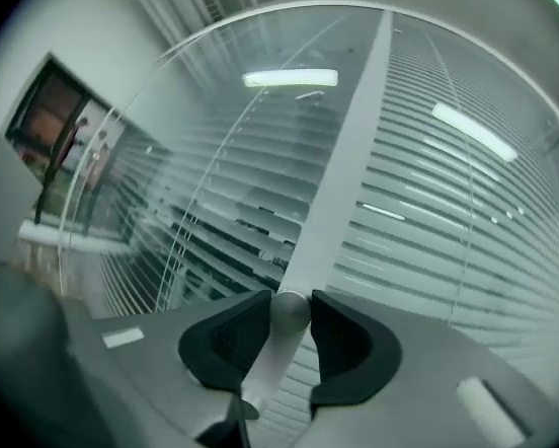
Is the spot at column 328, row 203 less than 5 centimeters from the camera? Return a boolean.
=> False
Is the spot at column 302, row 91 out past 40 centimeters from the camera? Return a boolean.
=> False
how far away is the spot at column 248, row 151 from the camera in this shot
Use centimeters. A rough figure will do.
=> 19 centimeters
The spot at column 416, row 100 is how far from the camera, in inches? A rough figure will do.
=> 5 inches
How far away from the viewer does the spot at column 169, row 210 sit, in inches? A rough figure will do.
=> 8 inches
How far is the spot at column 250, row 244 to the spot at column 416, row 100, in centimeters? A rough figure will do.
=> 31 centimeters
